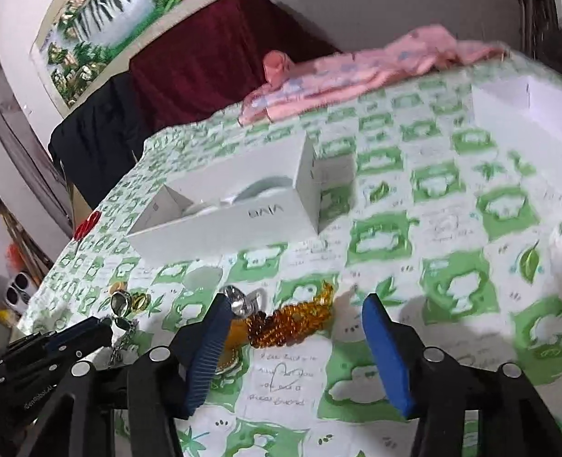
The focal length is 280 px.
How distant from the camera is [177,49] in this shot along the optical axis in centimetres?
58.8

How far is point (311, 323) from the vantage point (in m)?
0.15

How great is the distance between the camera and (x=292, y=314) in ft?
0.50

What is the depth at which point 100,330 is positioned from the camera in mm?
181

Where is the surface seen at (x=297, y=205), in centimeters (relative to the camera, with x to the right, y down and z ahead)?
(1.1, -1.6, 19.1)

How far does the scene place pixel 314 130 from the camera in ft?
1.17

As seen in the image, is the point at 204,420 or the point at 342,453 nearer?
the point at 342,453

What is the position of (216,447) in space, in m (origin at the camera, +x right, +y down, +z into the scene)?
(-0.036, 0.117, 0.114)

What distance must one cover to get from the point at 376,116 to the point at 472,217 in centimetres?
20.8

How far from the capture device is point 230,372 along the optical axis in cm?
15.0

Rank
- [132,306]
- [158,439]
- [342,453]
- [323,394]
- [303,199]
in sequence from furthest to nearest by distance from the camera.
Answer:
[132,306], [303,199], [323,394], [342,453], [158,439]

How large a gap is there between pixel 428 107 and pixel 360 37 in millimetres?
525

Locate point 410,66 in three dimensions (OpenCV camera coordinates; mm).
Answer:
(210, -269, 372)

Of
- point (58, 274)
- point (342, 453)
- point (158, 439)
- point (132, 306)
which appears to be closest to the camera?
point (158, 439)

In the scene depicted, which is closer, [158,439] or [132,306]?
[158,439]

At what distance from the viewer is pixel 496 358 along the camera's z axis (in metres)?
0.09

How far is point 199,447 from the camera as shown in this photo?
11.6 cm

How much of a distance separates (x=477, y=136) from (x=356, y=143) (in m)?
0.13

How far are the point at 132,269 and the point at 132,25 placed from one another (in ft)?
3.06

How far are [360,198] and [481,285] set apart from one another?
11.9 centimetres

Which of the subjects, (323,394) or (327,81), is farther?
(327,81)

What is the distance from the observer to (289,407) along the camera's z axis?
0.12m

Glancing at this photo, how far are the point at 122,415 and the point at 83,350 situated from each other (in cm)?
5.6
